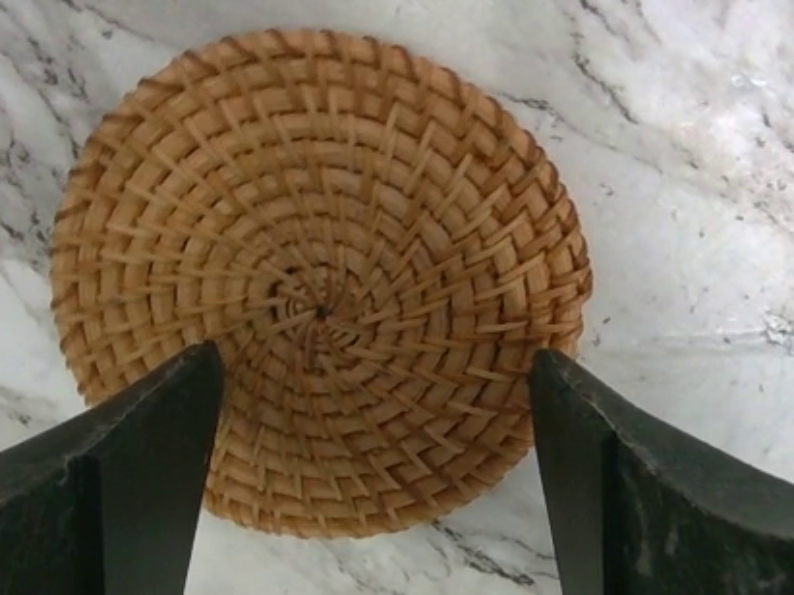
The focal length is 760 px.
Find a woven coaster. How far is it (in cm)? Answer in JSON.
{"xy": [304, 199], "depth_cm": 14.3}
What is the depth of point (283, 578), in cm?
17.7
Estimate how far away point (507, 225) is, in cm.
14.1
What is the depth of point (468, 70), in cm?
14.2
